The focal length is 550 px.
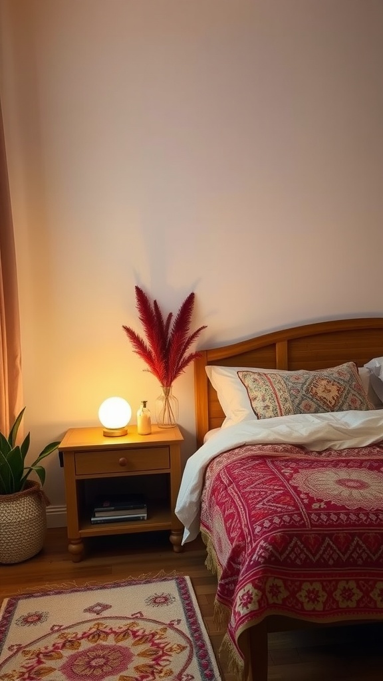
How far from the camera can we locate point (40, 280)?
296cm

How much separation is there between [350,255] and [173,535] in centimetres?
186

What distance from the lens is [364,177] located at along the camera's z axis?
322cm

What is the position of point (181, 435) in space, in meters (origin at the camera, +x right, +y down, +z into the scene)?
(-0.05, 0.48, 2.79)

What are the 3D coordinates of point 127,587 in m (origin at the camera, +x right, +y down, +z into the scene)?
(-0.27, 1.04, 2.32)

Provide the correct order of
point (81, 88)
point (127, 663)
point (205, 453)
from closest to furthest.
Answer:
point (127, 663)
point (205, 453)
point (81, 88)

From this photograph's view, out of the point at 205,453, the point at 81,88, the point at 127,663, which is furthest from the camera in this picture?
the point at 81,88

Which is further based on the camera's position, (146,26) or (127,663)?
(146,26)

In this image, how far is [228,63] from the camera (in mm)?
3053

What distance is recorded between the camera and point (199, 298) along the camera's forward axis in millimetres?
3092

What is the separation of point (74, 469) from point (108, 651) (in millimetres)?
901

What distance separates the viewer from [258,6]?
3.07 metres

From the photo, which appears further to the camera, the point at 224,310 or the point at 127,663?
the point at 224,310

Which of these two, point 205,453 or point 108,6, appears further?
point 108,6

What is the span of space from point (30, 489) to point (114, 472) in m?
0.40

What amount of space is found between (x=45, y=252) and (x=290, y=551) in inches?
81.0

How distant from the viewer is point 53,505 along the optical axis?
3018mm

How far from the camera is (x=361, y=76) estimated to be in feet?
10.4

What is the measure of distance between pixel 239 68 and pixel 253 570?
2.65 m

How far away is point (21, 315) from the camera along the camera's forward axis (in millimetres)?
2947

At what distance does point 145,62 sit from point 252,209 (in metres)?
0.98

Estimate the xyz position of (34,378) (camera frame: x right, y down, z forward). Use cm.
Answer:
(-85, 20, 297)

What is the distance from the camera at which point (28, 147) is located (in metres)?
2.91
